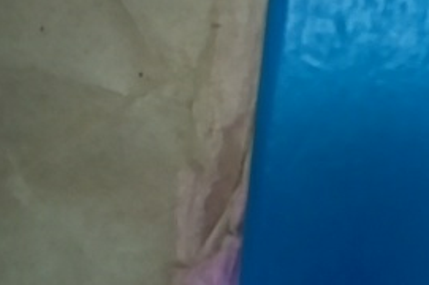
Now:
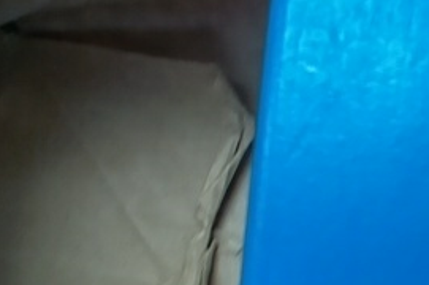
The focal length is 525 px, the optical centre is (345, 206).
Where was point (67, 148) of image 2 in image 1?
out of view
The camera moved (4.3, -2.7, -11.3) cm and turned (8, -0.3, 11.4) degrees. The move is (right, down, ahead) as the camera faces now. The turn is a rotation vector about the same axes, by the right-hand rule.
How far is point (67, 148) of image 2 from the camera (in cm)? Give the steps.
Same point in image 1: out of view, so can't triangulate
Depth: about 17.8 cm
